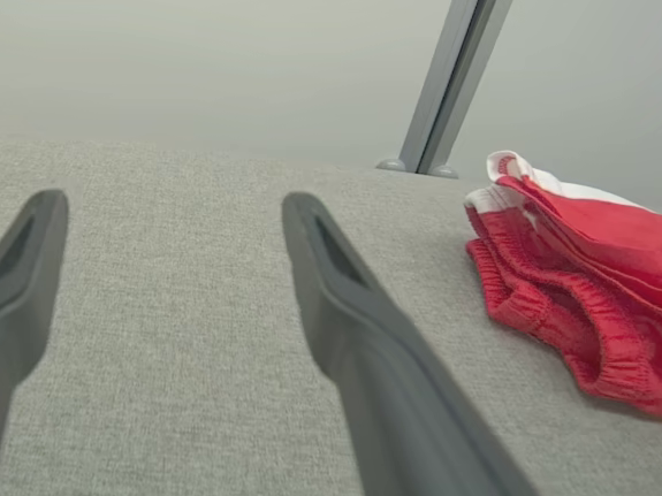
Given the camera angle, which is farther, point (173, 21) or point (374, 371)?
point (173, 21)

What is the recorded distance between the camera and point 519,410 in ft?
0.91

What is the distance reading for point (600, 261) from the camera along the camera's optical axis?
290mm

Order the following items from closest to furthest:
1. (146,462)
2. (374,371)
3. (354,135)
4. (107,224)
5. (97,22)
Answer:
(374,371)
(146,462)
(107,224)
(97,22)
(354,135)

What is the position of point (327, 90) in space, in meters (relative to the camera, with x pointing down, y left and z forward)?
(-0.200, 0.002, 0.718)

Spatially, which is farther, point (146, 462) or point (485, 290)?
point (485, 290)

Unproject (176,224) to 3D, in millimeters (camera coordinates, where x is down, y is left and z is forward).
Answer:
(-13, 90, 328)

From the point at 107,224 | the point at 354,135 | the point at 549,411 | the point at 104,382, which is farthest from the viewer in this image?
the point at 354,135

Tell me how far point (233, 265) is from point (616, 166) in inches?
27.36

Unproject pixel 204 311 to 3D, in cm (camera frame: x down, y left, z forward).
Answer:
(3.1, 6.1, 27.4)

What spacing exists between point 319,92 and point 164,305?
50.7 centimetres

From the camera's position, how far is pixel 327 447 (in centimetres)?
23.5

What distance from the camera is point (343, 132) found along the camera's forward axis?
757 millimetres

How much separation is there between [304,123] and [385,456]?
69.7 cm

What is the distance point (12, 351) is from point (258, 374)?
0.606 feet

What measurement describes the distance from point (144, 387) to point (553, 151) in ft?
2.35

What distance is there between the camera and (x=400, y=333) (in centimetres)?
8.0

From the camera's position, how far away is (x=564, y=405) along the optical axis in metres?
0.29

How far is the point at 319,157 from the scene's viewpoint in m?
0.77

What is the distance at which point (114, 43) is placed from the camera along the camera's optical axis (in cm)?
63.8

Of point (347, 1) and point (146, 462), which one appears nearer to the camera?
point (146, 462)

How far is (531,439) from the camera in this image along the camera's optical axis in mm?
266

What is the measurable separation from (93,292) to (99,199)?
0.09 m
